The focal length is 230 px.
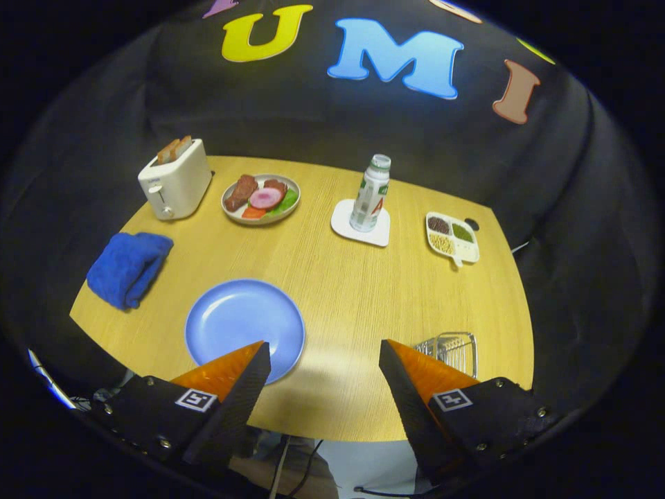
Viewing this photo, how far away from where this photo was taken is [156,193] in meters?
0.40

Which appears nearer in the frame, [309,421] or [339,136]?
[309,421]

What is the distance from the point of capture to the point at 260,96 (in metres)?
0.50

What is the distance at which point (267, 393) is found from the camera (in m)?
0.28

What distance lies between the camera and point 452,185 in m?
0.64

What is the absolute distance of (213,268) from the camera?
42.0 centimetres

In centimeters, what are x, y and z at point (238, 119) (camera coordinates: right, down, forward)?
(-30.0, -48.8, 57.6)

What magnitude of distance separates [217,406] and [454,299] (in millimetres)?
477

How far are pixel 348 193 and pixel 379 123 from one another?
0.844 feet

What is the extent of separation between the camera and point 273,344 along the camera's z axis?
0.33 meters

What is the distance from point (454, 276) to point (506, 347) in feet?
0.77

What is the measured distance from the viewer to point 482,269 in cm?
48.6

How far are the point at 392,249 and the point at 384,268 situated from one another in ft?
0.22

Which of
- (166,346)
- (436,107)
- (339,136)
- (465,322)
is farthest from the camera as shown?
(339,136)

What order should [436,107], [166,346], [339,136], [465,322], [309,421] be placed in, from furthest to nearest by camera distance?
[339,136] → [436,107] → [465,322] → [166,346] → [309,421]

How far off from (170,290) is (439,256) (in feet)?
1.98

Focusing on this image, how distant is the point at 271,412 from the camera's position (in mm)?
251

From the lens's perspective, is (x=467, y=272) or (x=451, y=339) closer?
(x=451, y=339)

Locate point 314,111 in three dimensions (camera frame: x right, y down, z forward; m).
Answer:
(-0.048, -0.451, 0.530)

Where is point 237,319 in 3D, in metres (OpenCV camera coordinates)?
(-0.162, 0.136, 0.347)

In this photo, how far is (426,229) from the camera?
1.826 feet

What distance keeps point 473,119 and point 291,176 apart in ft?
1.91

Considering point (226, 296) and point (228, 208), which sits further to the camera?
point (228, 208)
